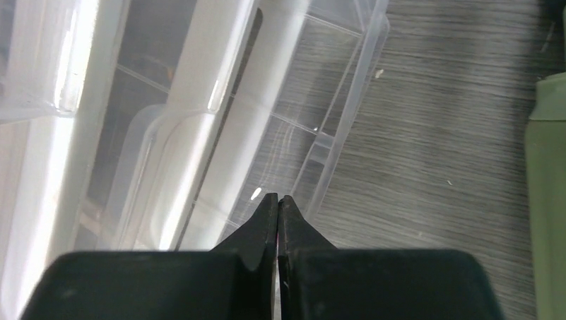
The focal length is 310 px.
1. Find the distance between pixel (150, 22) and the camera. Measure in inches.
That's 8.7 inches.
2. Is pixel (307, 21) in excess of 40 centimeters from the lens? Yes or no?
no
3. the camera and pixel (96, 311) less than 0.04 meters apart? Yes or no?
yes
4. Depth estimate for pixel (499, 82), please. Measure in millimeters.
161 millimeters.
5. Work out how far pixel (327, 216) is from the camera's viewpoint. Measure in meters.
It's roughly 0.204 meters from the lens.
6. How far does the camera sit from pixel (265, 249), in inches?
Roughly 3.2 inches from the viewpoint.
